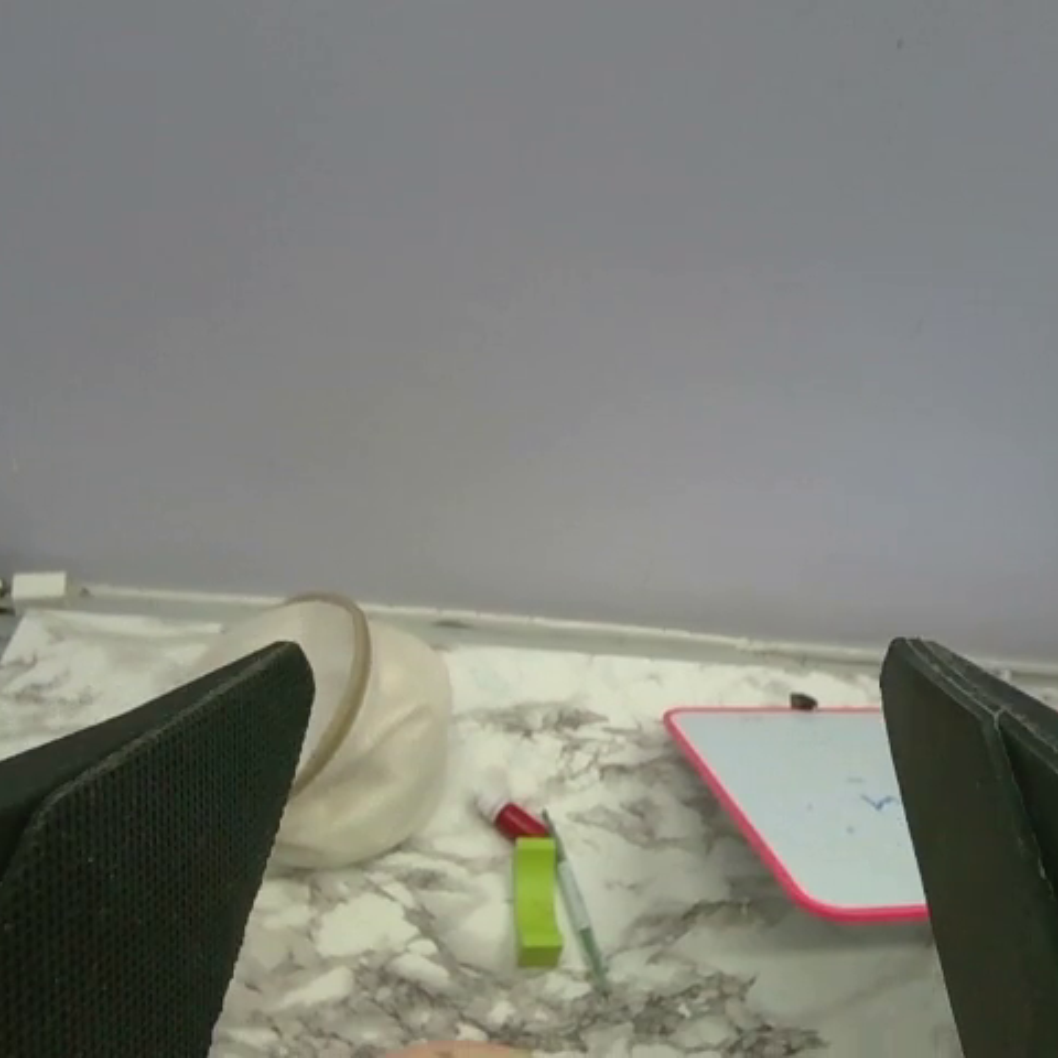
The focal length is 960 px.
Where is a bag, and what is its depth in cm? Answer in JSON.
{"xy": [375, 743], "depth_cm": 57.3}
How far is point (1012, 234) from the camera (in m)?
0.65
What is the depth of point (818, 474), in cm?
76.5
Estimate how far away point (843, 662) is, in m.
0.88
